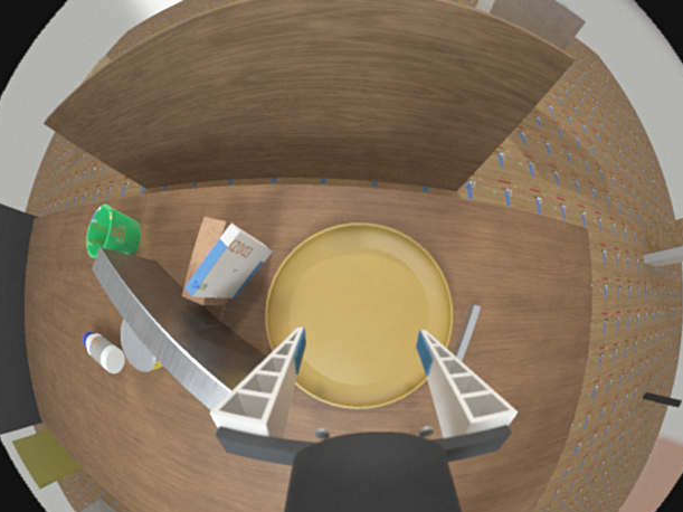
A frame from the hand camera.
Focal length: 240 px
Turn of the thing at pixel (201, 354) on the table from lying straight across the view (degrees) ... 32
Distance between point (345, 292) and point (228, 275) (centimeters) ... 12
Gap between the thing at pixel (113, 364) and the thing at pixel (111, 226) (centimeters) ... 13
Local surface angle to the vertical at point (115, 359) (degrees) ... 0
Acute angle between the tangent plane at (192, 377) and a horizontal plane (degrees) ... 0
